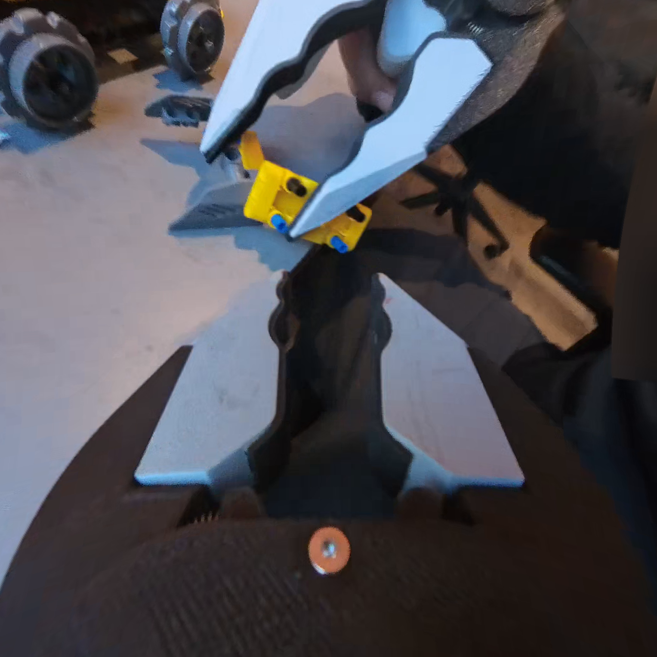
i need the depth for the spot at <519, 322> -> ~351 millimetres.
Estimate, in the real 3D scene, the distance from the spot at <92, 19> to the spot at <333, 423>. -> ~198 millimetres.
The spot at <16, 198> is how far from the camera? -> ~122 millimetres.
From where the camera stands, is the spot at <433, 387> or the spot at <92, 19> closer? -> The spot at <433, 387>.
From the spot at <144, 479>, how far is the spot at <16, 198>? -> ~121 millimetres.
How much distance separates the camera from the spot at <100, 50>? -> ~147 millimetres.
Distance of the spot at <144, 479> from the lens? -> ~65 millimetres.
